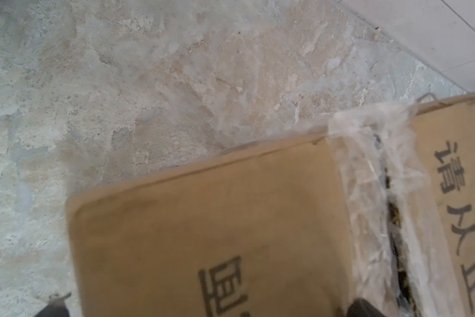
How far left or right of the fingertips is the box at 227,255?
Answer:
right: 0.6cm
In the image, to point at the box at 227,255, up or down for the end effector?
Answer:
up
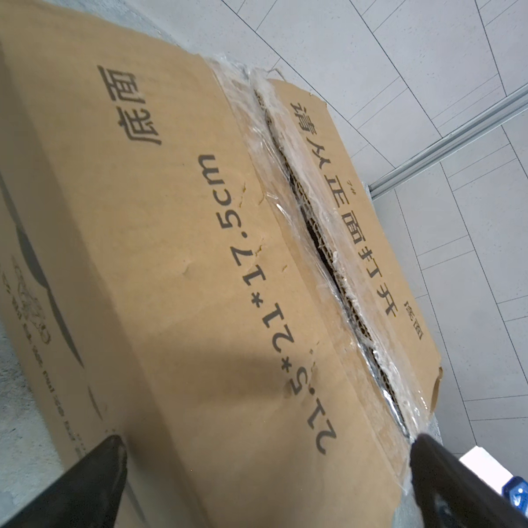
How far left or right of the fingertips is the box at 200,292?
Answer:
left: 2.1cm
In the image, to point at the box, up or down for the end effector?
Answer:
up
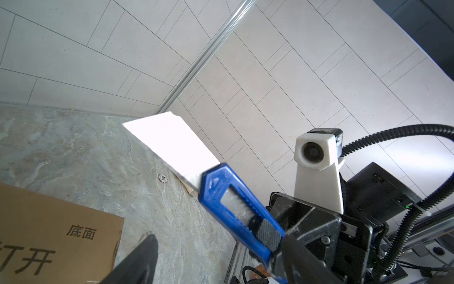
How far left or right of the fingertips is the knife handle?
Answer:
right: 0.1cm
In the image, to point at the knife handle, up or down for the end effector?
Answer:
up
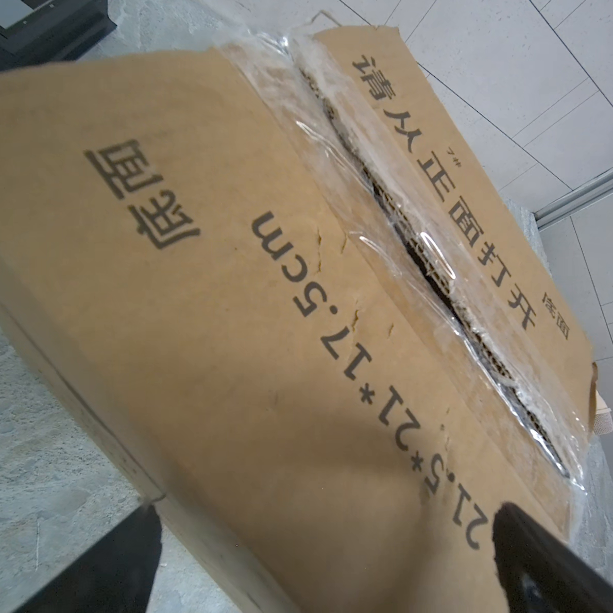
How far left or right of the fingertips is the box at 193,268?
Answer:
left: 3.2cm
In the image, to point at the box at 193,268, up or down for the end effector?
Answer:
up
